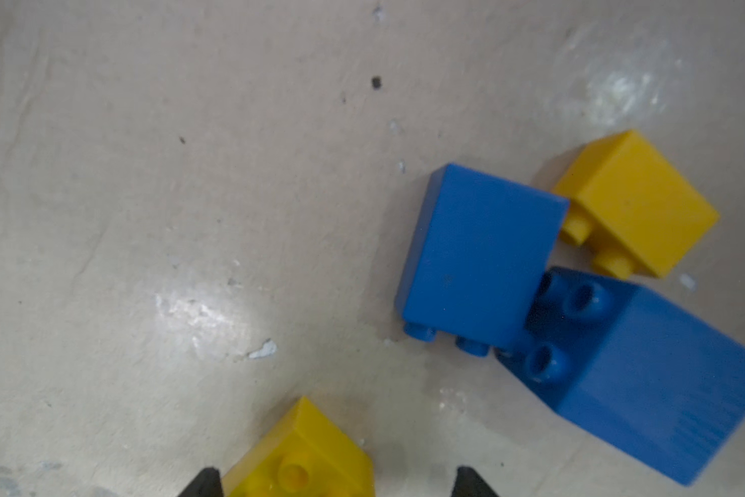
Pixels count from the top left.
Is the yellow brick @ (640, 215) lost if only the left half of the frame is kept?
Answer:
Yes
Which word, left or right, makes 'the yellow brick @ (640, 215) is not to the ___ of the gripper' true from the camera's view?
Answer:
Left
